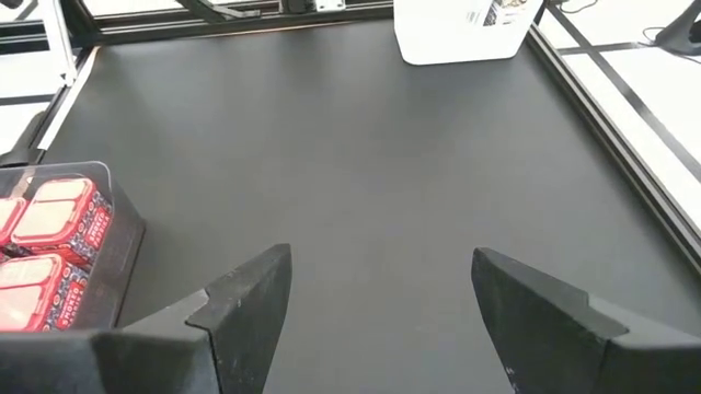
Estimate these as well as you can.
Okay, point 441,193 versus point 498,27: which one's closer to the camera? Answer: Point 441,193
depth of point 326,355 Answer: 30.4 cm
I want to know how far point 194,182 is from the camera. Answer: 42.5 cm
